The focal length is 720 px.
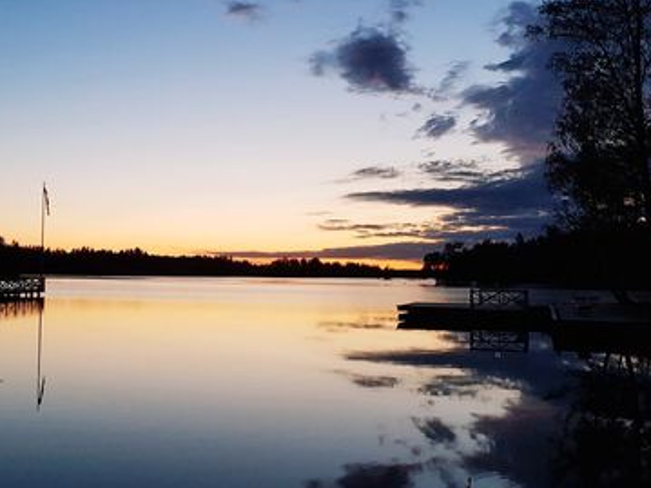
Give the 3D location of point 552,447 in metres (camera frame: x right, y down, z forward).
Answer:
(4.96, 4.50, 16.49)

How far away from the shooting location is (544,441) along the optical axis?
56.2 feet

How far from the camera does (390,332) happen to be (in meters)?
52.9

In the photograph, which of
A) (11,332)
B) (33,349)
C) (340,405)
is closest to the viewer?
(340,405)

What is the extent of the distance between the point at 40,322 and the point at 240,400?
123 feet

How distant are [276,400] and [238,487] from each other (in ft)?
35.0

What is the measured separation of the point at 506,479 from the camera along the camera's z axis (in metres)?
13.9

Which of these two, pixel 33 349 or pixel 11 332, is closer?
pixel 33 349

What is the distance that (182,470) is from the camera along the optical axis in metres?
14.1

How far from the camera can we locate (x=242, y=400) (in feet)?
77.9

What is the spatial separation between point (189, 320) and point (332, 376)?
39097 mm

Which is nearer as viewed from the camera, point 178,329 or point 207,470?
point 207,470

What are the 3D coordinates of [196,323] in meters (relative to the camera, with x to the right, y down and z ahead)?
(-11.29, 7.02, 61.83)

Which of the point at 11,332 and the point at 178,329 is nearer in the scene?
the point at 11,332

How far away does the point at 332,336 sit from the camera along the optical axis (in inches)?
2021

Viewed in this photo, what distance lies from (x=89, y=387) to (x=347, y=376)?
10.4m

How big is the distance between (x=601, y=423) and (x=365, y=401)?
7.30 meters

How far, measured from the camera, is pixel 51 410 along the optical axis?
2021 centimetres

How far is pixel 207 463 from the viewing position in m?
14.9

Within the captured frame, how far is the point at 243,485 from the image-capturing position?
1333 centimetres

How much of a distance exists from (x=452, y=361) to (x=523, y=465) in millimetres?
18704

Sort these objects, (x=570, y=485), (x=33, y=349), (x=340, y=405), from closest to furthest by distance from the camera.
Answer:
(x=570, y=485), (x=340, y=405), (x=33, y=349)

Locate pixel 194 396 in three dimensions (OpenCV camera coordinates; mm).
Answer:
(-4456, 5214, 24057)
